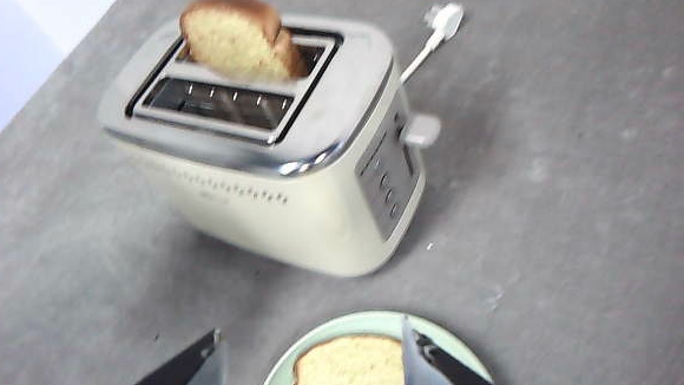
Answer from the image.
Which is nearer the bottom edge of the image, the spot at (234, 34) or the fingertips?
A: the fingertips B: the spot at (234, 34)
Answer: A
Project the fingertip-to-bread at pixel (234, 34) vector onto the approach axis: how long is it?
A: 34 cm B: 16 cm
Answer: A
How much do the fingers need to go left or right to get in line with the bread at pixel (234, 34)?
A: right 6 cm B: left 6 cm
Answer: B
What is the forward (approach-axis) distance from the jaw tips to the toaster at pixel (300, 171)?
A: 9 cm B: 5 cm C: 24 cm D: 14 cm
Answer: C
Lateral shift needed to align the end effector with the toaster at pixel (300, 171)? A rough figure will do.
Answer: left 1 cm
